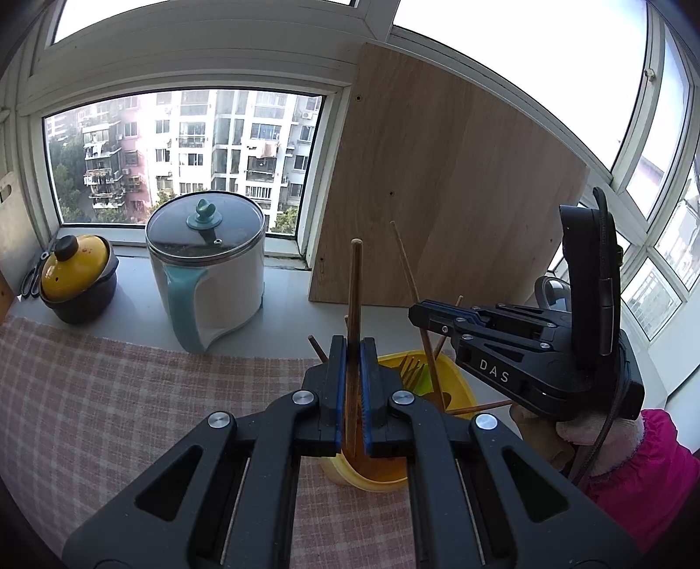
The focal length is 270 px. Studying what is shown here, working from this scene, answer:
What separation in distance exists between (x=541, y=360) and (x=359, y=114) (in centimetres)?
33.1

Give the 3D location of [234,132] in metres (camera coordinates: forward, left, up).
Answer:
(0.378, 0.196, 0.242)

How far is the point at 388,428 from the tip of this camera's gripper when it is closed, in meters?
0.062

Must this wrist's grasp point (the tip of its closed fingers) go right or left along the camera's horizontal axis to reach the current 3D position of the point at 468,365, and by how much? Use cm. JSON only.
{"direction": "right", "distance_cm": 6.6}

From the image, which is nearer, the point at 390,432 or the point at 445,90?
the point at 390,432

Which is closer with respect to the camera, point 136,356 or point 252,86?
point 136,356

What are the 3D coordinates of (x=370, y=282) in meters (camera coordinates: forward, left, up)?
(0.457, -0.033, -0.010)

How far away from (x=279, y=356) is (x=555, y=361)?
0.339 m

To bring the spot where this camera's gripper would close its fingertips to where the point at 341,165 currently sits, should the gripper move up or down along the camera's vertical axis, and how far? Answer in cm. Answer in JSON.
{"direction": "up", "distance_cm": 18.3}

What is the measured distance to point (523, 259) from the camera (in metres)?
0.500

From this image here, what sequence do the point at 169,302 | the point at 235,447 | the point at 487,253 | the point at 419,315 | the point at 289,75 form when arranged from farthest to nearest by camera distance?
the point at 487,253 > the point at 289,75 > the point at 169,302 > the point at 419,315 > the point at 235,447

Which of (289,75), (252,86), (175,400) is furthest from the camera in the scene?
(252,86)

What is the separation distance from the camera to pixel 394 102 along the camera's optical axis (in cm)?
30.0

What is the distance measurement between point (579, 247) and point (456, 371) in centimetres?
18.9

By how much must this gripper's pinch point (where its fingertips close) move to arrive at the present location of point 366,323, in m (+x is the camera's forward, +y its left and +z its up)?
(0.325, -0.026, -0.045)

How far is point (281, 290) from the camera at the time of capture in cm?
46.3

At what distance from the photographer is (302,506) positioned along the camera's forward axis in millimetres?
216

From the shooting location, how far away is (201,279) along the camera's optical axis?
258 mm

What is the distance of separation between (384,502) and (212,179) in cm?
56.9

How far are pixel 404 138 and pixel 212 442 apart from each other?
37.8 cm

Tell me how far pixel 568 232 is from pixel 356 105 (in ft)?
0.978

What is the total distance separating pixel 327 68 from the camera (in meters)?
0.279

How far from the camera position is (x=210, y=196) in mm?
354

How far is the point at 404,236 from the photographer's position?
0.419m

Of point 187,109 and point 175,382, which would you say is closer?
point 175,382

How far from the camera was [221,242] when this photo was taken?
0.287 metres

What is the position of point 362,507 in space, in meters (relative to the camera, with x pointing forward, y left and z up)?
(0.228, -0.014, -0.270)
